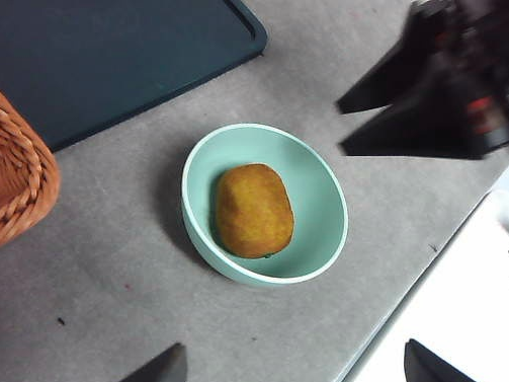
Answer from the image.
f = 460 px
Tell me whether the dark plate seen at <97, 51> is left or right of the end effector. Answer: Left.
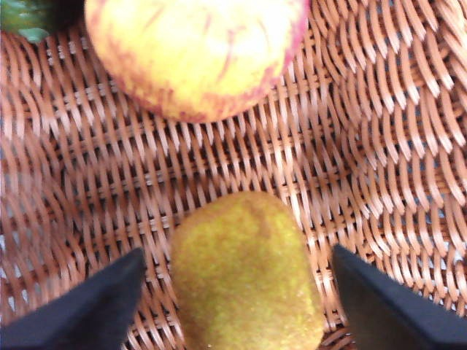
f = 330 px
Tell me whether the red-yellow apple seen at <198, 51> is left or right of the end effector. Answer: Left.
